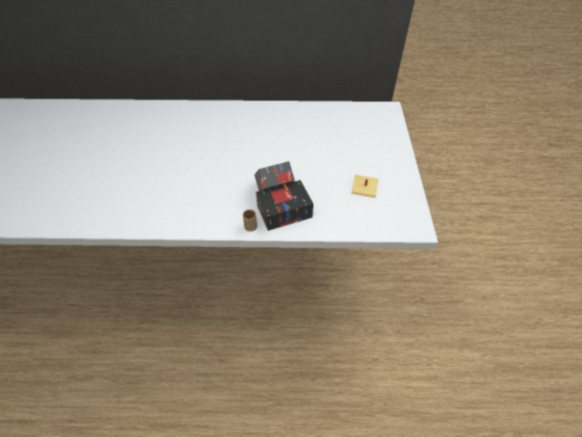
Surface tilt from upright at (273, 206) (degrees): 90
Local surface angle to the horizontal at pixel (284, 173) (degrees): 38
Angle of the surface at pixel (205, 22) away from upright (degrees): 0
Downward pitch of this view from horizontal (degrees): 51
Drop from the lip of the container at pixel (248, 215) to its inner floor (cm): 4
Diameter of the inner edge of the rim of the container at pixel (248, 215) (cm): 3
